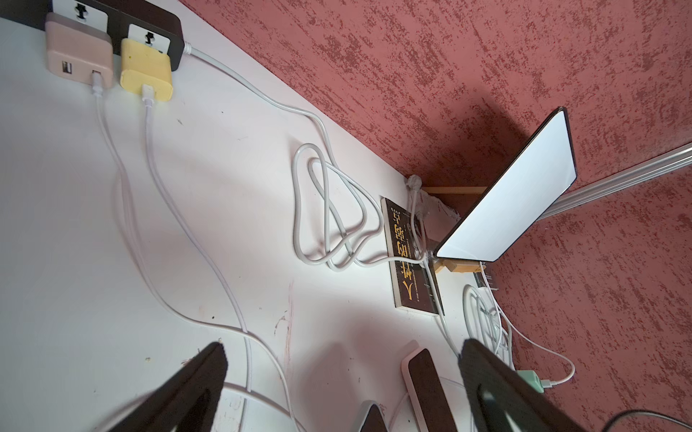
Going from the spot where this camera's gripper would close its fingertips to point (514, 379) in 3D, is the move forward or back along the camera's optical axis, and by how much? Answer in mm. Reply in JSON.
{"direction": "back", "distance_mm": 24}

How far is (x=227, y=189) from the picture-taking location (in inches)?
11.09

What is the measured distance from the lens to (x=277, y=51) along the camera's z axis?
0.40 meters

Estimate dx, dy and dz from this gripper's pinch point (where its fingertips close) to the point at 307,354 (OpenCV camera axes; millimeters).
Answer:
(-40, 95, 175)

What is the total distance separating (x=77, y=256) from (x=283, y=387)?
0.652ft

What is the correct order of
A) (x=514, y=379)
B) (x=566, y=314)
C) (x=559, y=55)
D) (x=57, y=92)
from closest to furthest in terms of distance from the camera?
(x=514, y=379) < (x=57, y=92) < (x=559, y=55) < (x=566, y=314)

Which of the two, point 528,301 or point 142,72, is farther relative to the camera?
point 528,301

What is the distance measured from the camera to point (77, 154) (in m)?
0.20

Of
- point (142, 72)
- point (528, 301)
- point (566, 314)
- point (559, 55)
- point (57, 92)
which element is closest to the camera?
point (57, 92)

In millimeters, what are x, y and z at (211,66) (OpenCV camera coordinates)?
(-185, -195, 341)

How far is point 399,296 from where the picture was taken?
408 millimetres

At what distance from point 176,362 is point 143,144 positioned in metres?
0.19

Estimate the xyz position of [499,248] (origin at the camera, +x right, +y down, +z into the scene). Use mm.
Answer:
(418, 86, 650)

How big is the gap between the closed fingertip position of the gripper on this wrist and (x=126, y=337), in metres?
0.18

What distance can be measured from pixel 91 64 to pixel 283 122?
0.735ft

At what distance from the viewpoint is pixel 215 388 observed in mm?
87

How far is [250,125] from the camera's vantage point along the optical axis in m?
0.34

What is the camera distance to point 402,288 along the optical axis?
0.42 m

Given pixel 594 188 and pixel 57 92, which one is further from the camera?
pixel 594 188

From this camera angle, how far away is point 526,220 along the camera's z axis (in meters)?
0.62

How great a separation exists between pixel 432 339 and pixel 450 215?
0.40 metres

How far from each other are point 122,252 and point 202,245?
5.9 centimetres

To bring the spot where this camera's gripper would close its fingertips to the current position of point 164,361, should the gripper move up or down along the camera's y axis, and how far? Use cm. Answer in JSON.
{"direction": "down", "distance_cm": 5.6}

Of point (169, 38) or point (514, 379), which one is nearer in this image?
point (514, 379)

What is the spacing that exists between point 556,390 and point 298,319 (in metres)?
0.76

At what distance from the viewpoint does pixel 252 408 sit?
0.21 meters

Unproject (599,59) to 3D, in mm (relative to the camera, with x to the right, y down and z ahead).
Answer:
(442, -250, 418)
